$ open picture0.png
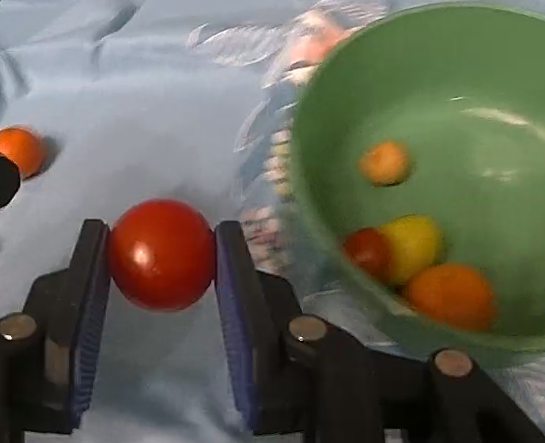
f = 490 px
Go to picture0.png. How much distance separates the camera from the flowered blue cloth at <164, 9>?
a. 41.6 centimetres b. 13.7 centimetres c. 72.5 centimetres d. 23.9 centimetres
a. 41.6 centimetres

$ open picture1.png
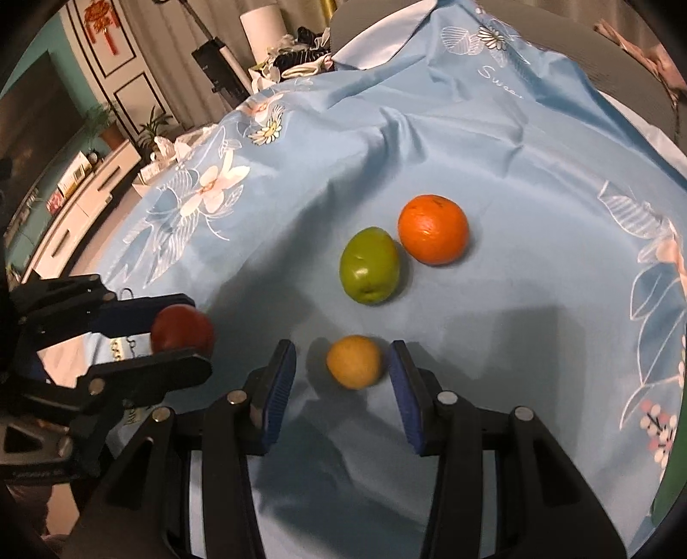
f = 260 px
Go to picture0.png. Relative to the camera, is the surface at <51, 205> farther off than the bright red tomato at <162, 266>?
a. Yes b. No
a. Yes

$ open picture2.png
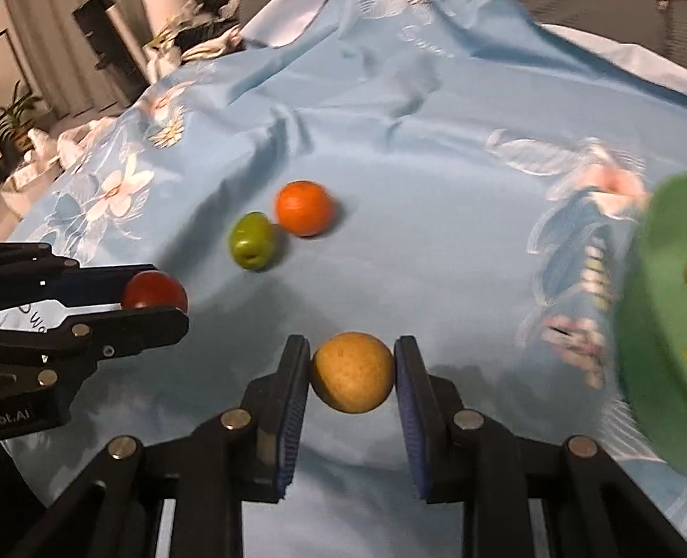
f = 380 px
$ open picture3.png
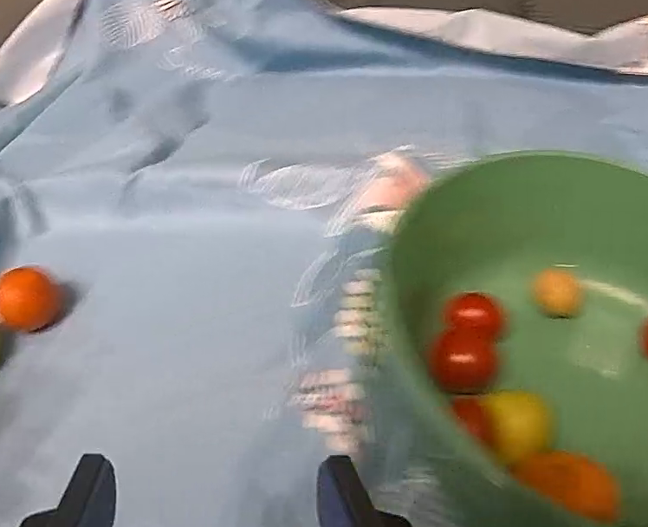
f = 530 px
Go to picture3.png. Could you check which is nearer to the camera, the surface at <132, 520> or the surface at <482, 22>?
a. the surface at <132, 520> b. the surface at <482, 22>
a. the surface at <132, 520>

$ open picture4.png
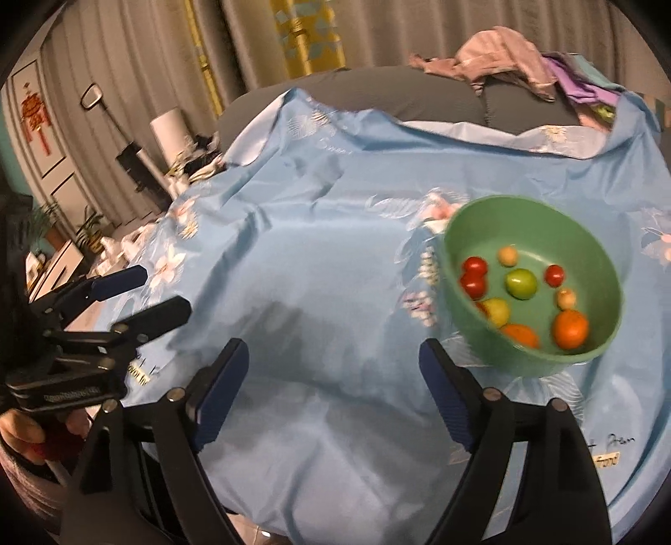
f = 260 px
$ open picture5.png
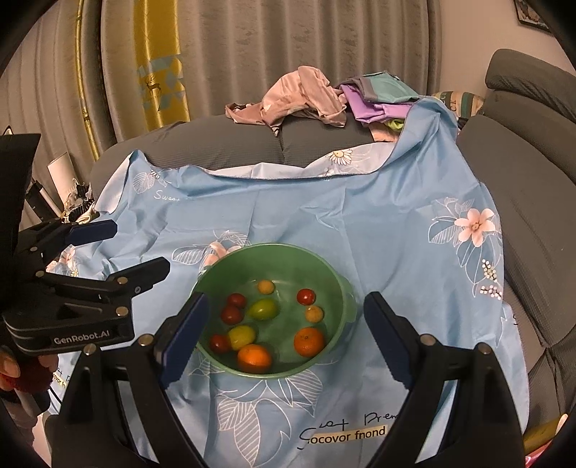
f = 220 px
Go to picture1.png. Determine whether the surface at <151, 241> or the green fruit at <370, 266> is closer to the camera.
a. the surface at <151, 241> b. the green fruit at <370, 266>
b. the green fruit at <370, 266>

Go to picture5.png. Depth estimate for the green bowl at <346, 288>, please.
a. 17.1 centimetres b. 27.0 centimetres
b. 27.0 centimetres

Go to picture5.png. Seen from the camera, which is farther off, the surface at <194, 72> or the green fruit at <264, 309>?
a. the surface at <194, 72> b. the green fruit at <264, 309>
a. the surface at <194, 72>

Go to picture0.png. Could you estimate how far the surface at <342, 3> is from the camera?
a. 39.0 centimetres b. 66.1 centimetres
a. 39.0 centimetres

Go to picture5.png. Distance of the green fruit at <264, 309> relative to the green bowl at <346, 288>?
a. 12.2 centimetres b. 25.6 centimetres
a. 12.2 centimetres

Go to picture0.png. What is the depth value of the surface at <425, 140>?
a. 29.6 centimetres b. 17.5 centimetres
a. 29.6 centimetres

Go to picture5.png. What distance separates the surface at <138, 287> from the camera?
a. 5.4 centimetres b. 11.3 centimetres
b. 11.3 centimetres

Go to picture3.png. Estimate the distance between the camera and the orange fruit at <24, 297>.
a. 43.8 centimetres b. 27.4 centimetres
b. 27.4 centimetres

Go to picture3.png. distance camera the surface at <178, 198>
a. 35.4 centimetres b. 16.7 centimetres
a. 35.4 centimetres

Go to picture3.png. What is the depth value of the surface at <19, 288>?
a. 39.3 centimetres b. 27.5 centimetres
b. 27.5 centimetres

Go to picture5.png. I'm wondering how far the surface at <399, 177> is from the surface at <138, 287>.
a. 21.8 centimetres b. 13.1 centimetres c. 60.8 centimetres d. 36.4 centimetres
c. 60.8 centimetres

